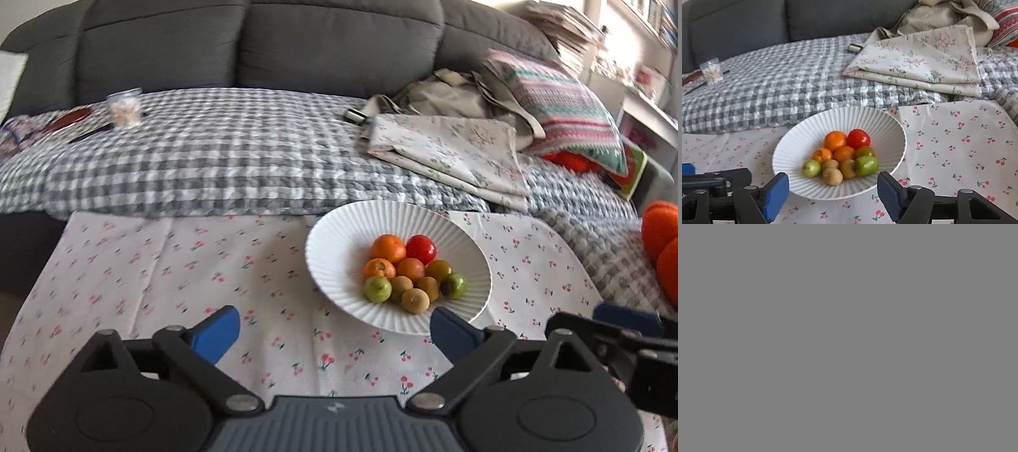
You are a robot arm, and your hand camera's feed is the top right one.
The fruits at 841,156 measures 4 inches across.
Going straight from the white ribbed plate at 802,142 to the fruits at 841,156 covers 4 inches.
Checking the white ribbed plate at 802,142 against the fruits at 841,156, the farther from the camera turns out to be the white ribbed plate.
